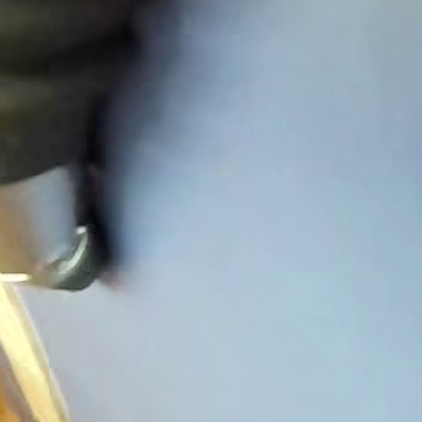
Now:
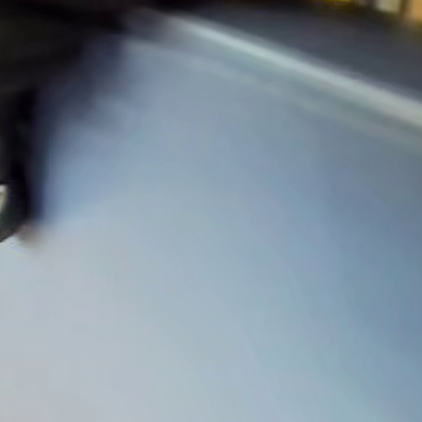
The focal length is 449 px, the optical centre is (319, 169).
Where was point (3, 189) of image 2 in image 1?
on the gripper
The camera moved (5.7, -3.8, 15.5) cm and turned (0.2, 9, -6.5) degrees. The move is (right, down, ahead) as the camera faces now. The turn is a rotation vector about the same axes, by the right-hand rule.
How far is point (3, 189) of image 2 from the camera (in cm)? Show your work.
Same point in image 1: it moves with the camera, so can't triangulate
Depth ~ 8.6 cm
